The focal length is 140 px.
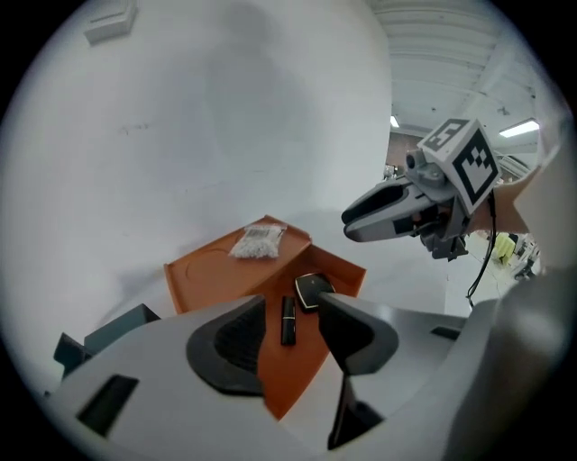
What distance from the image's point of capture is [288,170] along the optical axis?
41.4 cm

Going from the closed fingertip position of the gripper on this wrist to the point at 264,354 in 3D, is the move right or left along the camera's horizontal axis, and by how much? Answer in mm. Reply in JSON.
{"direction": "left", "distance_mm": 41}

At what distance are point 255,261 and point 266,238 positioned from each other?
42mm

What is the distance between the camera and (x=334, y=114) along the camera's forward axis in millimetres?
446

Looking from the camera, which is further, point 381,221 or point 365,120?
point 365,120

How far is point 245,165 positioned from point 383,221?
1.047 feet

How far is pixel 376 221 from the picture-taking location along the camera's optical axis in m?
0.129

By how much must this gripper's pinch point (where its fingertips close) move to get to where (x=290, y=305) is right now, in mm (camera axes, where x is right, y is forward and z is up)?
(-5, 85, -66)

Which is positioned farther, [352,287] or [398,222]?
[352,287]

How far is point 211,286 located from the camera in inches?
6.73

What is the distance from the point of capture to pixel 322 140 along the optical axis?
0.458 meters

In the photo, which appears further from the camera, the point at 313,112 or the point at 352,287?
the point at 313,112

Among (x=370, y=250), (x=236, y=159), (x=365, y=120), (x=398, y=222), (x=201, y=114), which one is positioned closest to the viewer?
(x=398, y=222)

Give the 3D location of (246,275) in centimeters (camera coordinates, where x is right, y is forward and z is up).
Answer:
(-6.3, 19.3, -6.8)

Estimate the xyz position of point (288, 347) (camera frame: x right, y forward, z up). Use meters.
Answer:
(-0.001, 0.156, -0.166)

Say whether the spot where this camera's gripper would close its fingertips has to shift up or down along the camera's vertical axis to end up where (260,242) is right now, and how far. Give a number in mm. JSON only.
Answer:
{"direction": "up", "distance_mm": 33}

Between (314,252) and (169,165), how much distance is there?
336 millimetres

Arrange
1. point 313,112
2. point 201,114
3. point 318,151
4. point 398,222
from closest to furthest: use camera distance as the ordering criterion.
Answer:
point 398,222
point 201,114
point 313,112
point 318,151

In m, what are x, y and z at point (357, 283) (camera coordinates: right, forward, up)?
(0.119, 0.213, -0.094)

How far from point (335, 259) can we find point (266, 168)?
11.57 inches

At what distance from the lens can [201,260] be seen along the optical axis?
210 mm

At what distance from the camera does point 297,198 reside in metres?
0.490

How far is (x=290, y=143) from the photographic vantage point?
0.374 metres

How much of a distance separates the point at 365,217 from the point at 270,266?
151mm

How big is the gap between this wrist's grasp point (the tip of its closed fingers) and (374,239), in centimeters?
10.4

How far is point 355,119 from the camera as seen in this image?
1.819ft

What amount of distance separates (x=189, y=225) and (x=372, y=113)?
1173 millimetres
